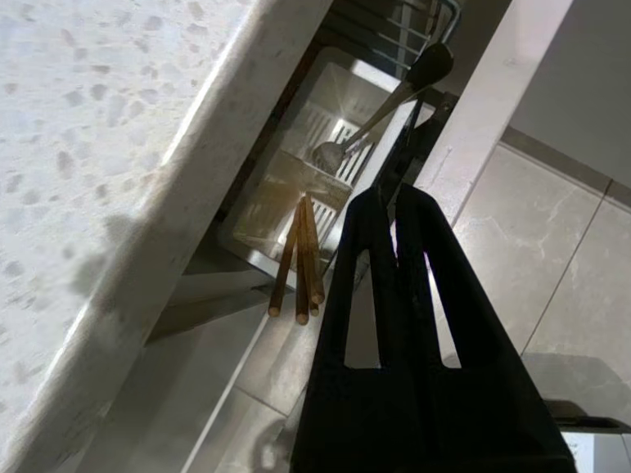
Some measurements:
farther from viewpoint the spot at (x=508, y=73) vs the partly pulled-out dish rack @ (x=319, y=150):
the partly pulled-out dish rack @ (x=319, y=150)
farther from viewpoint the spot at (x=492, y=210) vs the spot at (x=307, y=137):
the spot at (x=492, y=210)
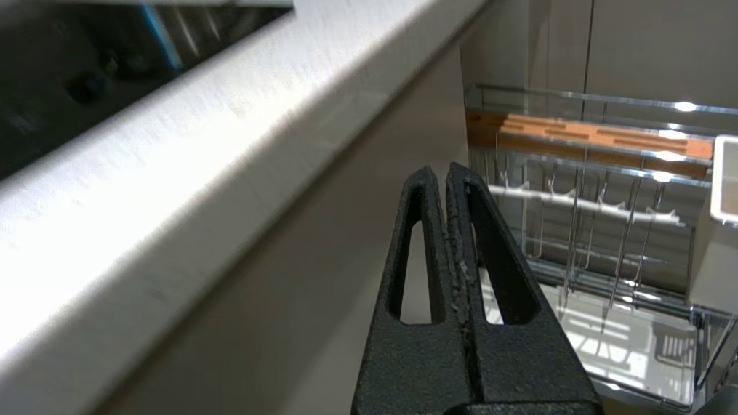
farther from viewpoint the spot at (x=121, y=222) vs the spot at (x=35, y=341):
the spot at (x=121, y=222)
farther from viewpoint the spot at (x=376, y=99) vs the spot at (x=724, y=397):
the spot at (x=724, y=397)
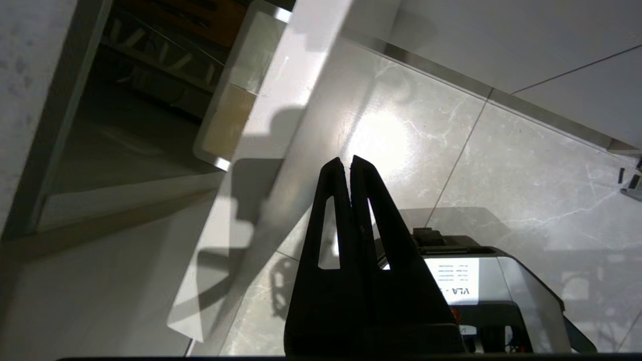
farther from viewpoint the floor @ (x=527, y=175) vs the spot at (x=79, y=326):
the floor @ (x=527, y=175)
farther from viewpoint the spot at (x=468, y=310) vs the spot at (x=431, y=171):
the spot at (x=431, y=171)
